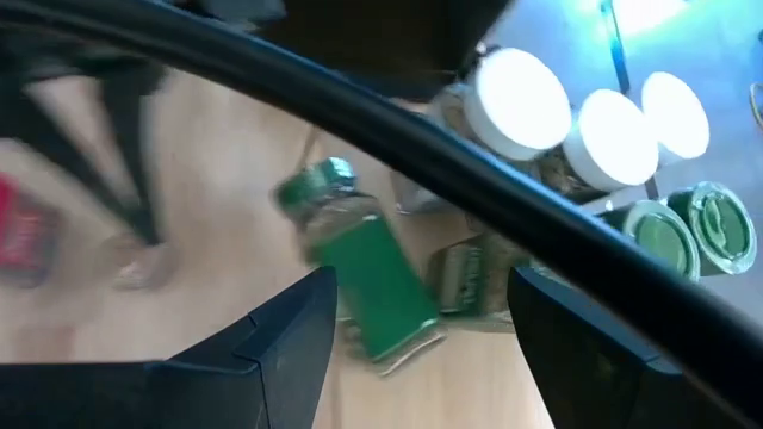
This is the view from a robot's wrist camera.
the red tin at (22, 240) left/right from fingers: Left 9.9 inches
gap fingertips the green-lidded jar: 3.0 inches
viewer distance to the red tin: 9.9 inches
